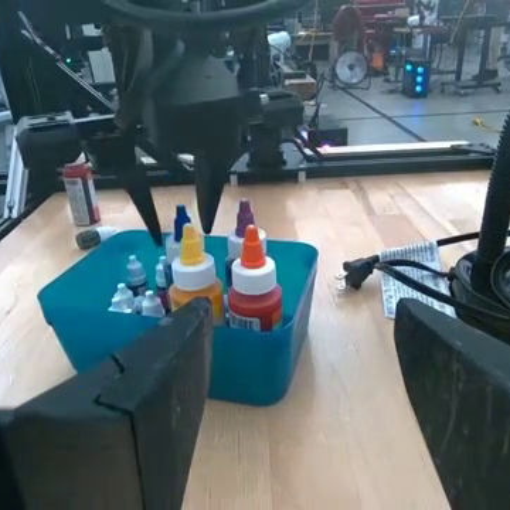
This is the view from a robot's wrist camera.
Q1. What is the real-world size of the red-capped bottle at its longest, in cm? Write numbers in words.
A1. Six centimetres.

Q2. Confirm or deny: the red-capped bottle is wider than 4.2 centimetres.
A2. No.

